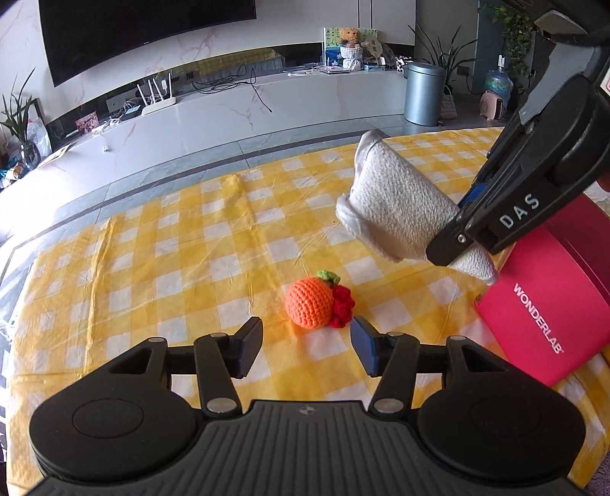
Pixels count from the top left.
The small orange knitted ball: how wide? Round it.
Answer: 4 cm
